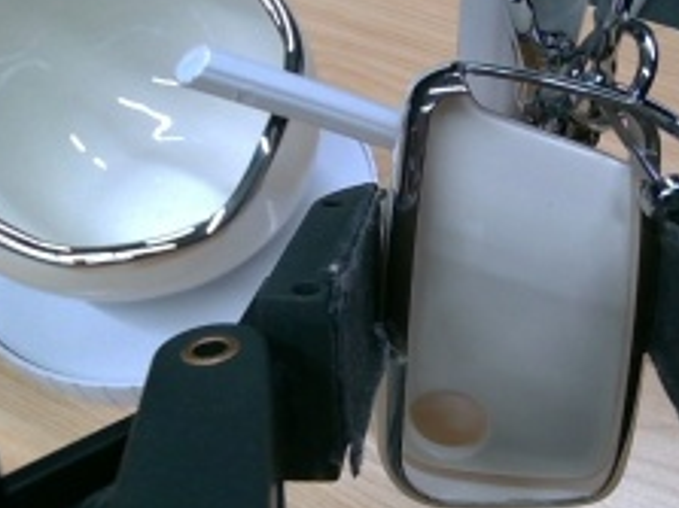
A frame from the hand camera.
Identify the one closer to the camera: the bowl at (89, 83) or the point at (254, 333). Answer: Between the bowl at (89, 83) and the point at (254, 333), the one more in the foreground is the point at (254, 333).
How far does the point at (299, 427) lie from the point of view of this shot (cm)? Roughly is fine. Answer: The point at (299, 427) has a depth from the camera of 8 centimetres.
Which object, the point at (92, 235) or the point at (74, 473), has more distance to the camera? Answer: Comparing the point at (92, 235) with the point at (74, 473), the object at greater depth is the point at (92, 235).
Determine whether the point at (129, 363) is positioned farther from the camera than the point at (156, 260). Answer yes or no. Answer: yes
